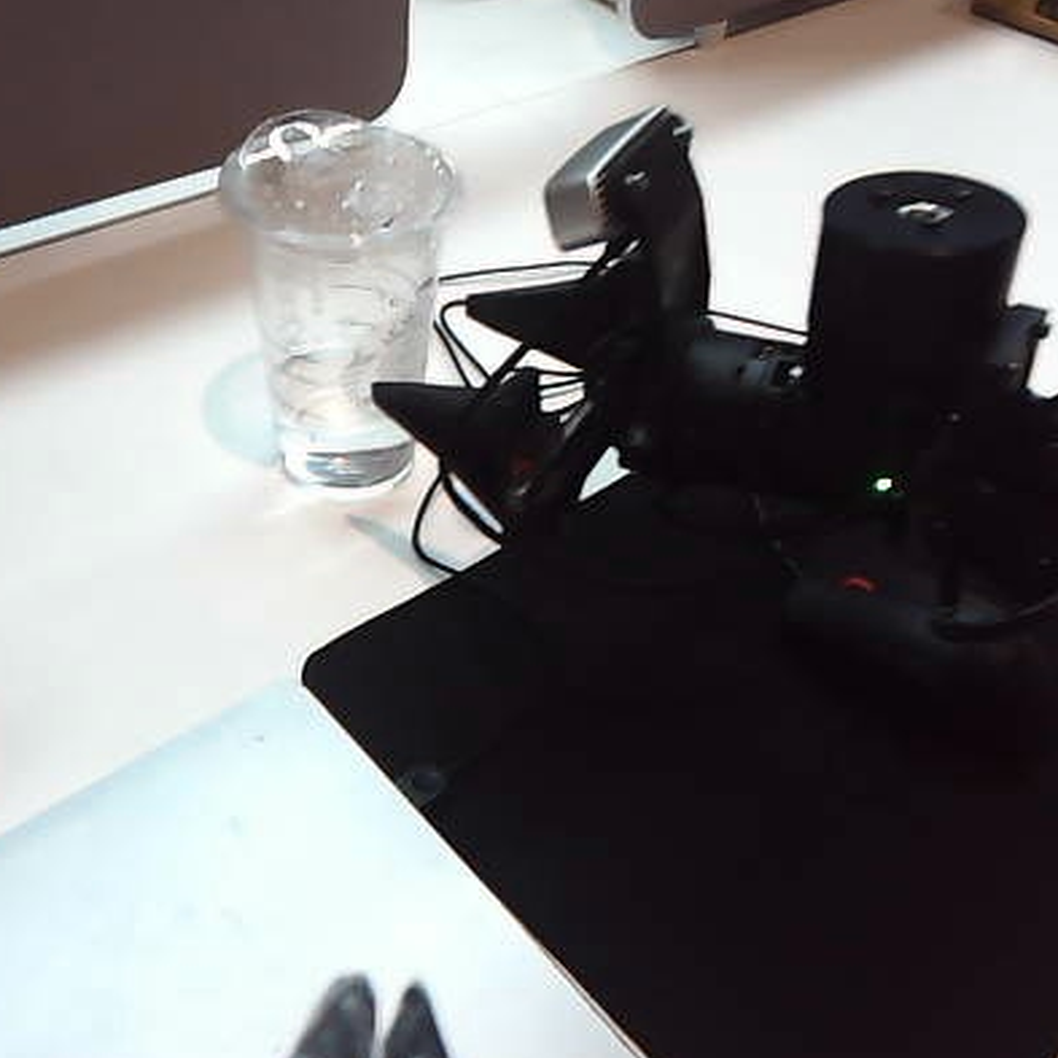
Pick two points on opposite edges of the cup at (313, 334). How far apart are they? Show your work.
True size ≈ 16.6 cm
Edge pixels: (291, 481), (348, 114)
Size in pixels = √((348 - 291)² + (481 - 114)²) = 371 px
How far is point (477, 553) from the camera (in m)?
0.545
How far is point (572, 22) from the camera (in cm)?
97.7
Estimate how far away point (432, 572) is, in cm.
53.5
